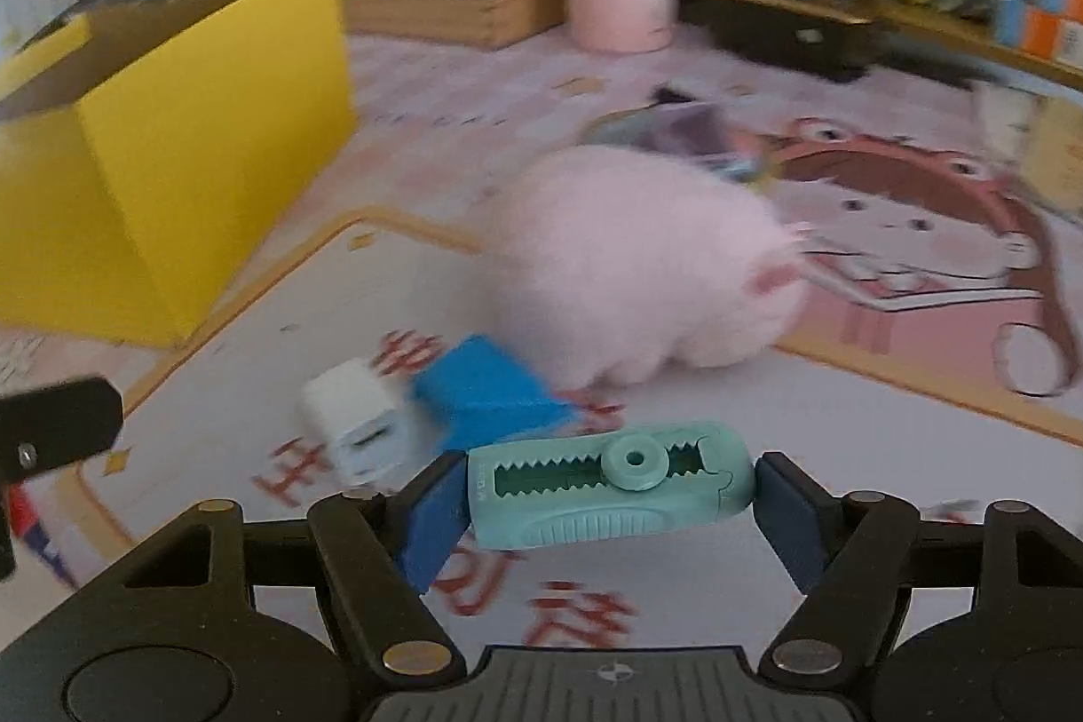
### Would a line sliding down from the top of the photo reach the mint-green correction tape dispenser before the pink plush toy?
no

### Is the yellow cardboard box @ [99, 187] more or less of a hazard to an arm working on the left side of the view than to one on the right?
more

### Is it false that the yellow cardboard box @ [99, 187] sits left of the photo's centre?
no

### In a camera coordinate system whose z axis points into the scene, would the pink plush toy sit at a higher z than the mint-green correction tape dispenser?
yes

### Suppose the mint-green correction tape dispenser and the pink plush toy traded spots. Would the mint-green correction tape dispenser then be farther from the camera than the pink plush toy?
yes

